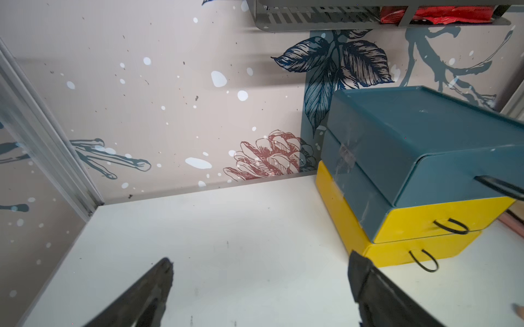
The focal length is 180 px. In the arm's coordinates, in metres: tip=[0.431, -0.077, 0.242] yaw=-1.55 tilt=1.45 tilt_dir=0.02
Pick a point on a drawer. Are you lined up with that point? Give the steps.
Drawer: at (411, 169)
Going straight down, the gripper lands: below the picture
Offset right in the picture ≈ 0.156 m
Offset up in the picture ≈ 0.102 m
Picture right, in the arm's axes = (cos(yaw), sin(yaw)) = (cos(-1.55), sin(-1.55)) = (0.021, -1.000)
Picture up, in the arm's axes = (-sin(yaw), cos(yaw)) = (1.000, 0.021)
Move = offset right × picture right + offset up × picture up = 0.156 × (0.021, -1.000) + 0.102 × (1.000, 0.021) = (0.105, -0.154) m
New position = tip + move = (0.431, -0.077) + (0.105, -0.154) = (0.536, -0.231) m
Distance to move = √(0.105² + (-0.154)²) = 0.186 m
Lined up (within 0.02 m)? 0.186 ≥ 0.02, so no
